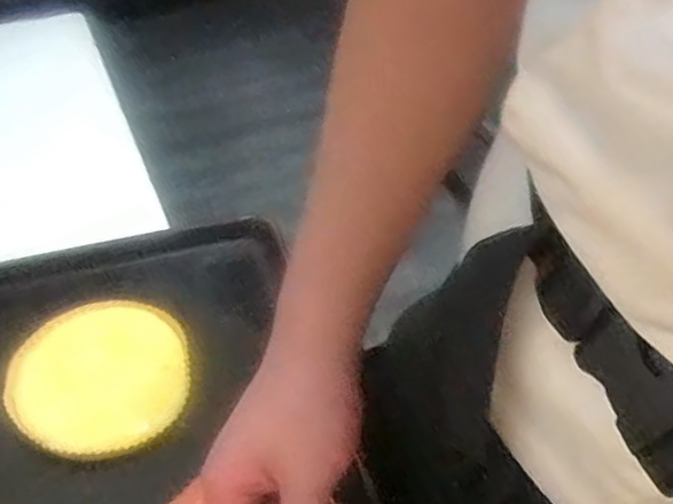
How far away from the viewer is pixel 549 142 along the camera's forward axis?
0.208 meters

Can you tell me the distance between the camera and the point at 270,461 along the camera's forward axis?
0.380 m

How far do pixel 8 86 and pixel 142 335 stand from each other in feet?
1.989

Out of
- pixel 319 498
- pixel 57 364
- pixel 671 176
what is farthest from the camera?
pixel 57 364

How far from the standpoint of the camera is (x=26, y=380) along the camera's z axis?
578 millimetres

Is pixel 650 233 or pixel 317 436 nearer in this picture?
pixel 650 233

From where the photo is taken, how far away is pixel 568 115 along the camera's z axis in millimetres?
204

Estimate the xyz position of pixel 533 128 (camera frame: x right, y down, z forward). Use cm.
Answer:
(5.7, -3.6, 21.2)

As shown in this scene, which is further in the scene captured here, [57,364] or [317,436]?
[57,364]

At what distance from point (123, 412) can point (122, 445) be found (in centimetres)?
3.0

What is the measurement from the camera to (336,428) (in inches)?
14.74

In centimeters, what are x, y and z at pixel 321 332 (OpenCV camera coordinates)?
(-0.8, 4.2, 37.8)

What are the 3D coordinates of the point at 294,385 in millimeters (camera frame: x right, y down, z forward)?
(-22, 70, 379)

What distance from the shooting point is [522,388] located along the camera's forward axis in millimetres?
284

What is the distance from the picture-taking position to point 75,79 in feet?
3.613

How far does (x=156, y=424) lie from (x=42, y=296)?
0.182 meters

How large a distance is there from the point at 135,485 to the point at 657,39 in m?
0.497

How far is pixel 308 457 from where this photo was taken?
0.374 metres

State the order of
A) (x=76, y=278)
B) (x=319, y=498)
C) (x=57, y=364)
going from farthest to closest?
(x=76, y=278) > (x=57, y=364) > (x=319, y=498)

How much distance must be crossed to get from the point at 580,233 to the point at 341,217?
178mm

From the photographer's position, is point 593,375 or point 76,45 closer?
point 593,375

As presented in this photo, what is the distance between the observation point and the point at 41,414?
0.554m
